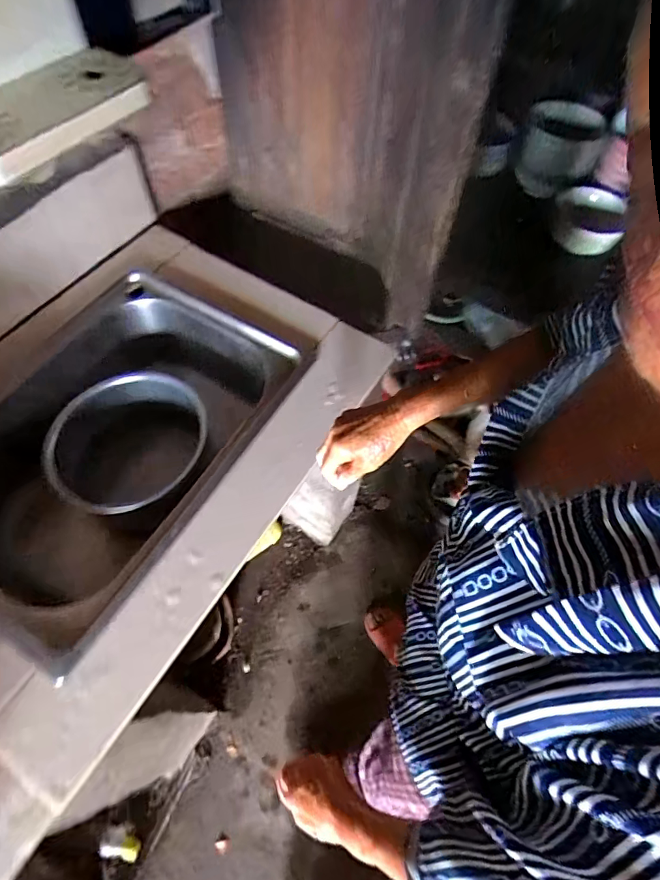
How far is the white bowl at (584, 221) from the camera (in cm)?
86.8
